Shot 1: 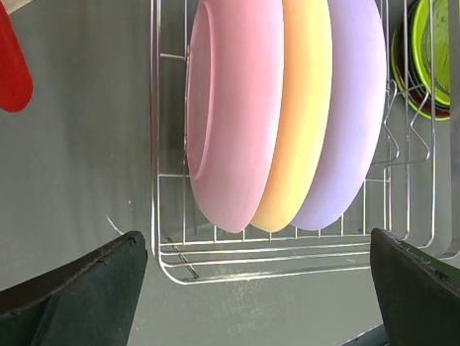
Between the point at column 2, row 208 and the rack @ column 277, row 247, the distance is two hundred sixty-one millimetres.
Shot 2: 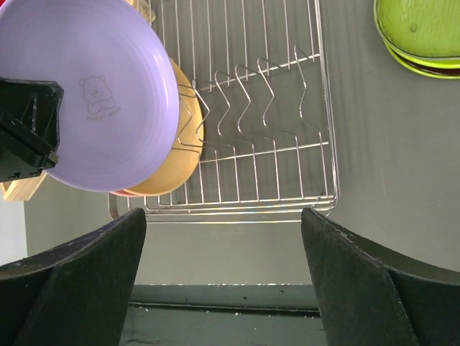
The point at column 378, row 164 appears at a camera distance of three hundred twenty-seven millimetres.
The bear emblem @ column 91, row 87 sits two hundred ninety-one millimetres from the camera.
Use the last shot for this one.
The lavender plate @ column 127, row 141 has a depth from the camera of three hundred nineteen millimetres.
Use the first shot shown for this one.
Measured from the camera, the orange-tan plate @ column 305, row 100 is two hundred four millimetres away.
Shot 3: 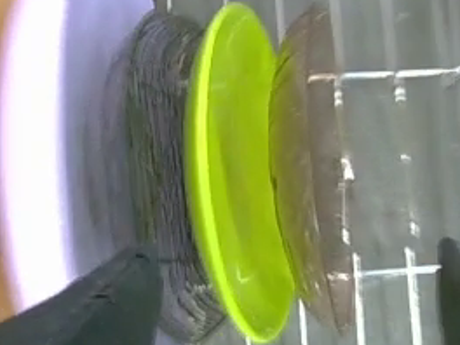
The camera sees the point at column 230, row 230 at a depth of two hundred sixty millimetres.
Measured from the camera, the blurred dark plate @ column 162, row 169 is two hundred forty-two millimetres away.
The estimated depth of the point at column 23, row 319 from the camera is one hundred three millimetres.
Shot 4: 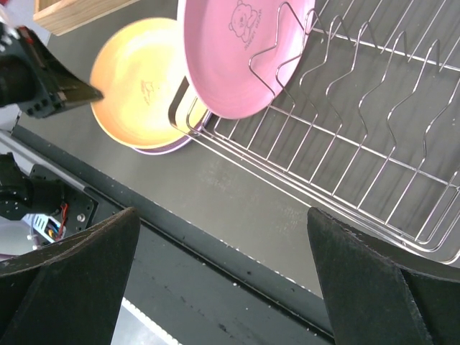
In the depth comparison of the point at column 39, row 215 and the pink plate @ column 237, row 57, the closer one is the pink plate @ column 237, row 57.
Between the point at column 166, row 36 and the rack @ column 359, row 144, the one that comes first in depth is the rack @ column 359, row 144.
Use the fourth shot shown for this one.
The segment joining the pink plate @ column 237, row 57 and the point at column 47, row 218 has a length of four hundred eighty-five millimetres.
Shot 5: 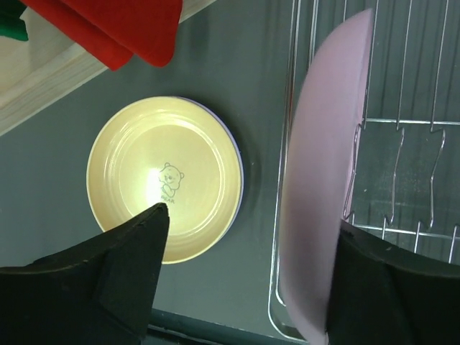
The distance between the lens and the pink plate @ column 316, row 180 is ninety-eight millimetres.
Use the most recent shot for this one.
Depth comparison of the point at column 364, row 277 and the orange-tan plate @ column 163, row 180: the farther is the orange-tan plate @ column 163, row 180.
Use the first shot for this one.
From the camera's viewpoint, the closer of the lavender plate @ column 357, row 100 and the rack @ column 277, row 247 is the lavender plate.
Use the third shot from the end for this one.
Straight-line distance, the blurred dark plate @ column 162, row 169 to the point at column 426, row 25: two hundred twenty-six millimetres.
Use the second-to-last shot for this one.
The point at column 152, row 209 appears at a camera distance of four hundred fifty-eight millimetres.
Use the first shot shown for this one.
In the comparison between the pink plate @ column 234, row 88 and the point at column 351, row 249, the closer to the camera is the pink plate @ column 234, row 88.
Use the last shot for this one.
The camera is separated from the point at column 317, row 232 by one hundred millimetres.
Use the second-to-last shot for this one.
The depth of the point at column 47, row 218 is five hundred forty-five millimetres.
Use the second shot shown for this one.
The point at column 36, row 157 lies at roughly one hundred ninety-five millimetres from the camera.
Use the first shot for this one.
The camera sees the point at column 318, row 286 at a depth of four hundred thirty-five millimetres.
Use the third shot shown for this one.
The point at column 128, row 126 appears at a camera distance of two hundred forty-three millimetres.
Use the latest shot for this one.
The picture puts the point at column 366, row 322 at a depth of seventy-eight millimetres.
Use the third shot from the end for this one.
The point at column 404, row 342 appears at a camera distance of three hundred eighty-one millimetres.
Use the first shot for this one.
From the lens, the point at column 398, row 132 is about four hundred ninety-three millimetres away.
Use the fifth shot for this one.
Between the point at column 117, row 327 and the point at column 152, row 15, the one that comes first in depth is the point at column 117, row 327.
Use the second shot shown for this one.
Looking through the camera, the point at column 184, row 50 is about four hundred seventy-seven millimetres away.
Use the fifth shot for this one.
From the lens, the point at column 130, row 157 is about three hundred sixty-eight millimetres away.
